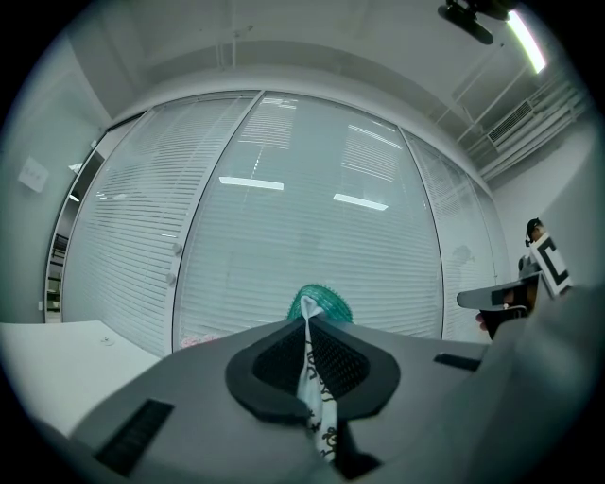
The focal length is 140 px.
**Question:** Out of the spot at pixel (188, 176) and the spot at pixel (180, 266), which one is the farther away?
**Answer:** The spot at pixel (188, 176).

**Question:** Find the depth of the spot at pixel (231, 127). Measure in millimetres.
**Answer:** 567 mm.

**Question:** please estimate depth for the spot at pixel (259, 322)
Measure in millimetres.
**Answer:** 377 mm.

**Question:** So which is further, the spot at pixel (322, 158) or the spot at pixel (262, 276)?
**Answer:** The spot at pixel (322, 158).

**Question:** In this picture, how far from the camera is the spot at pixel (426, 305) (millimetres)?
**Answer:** 473 mm.

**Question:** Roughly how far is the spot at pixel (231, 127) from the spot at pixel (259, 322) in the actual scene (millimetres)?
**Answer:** 894 mm.

